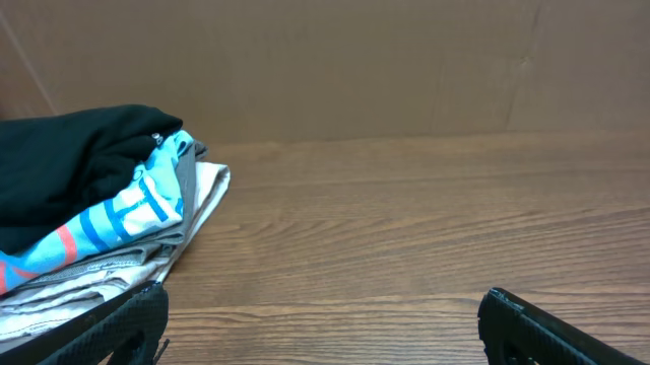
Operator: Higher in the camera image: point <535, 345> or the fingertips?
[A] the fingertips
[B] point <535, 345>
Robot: A
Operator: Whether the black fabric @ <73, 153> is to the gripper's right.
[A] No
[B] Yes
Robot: A
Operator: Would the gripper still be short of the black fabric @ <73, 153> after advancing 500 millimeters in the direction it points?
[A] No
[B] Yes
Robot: A
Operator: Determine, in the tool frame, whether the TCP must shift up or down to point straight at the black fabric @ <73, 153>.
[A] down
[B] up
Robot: A
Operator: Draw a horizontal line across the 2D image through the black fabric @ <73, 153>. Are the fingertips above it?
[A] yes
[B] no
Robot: B
